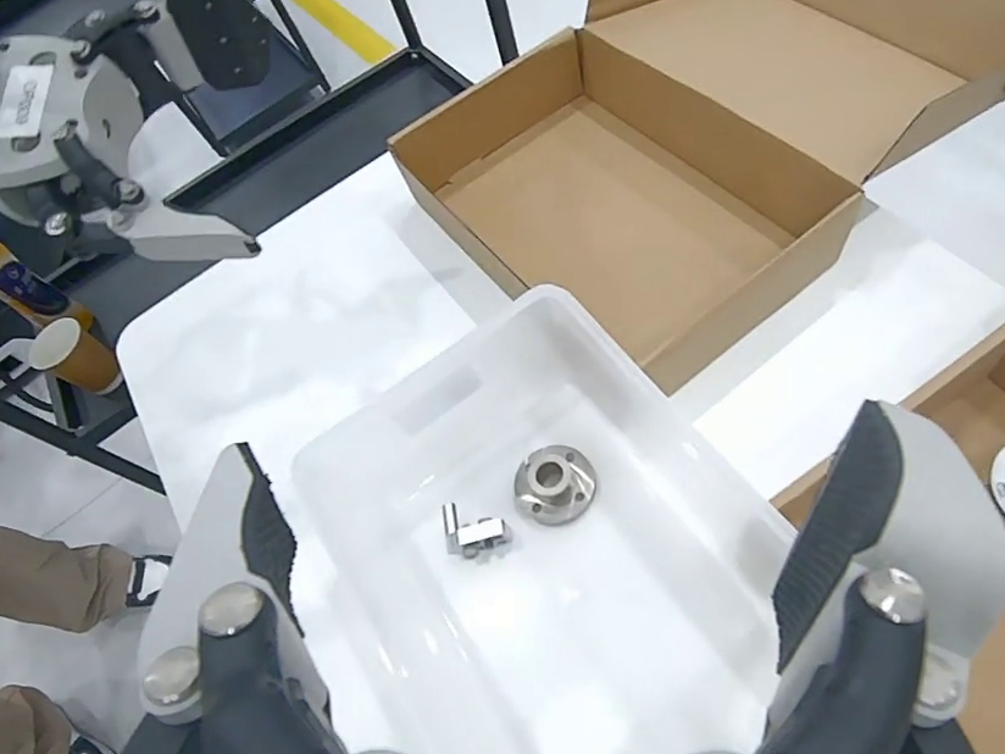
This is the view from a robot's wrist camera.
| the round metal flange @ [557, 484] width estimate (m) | 0.06 |
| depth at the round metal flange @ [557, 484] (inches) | 15 |
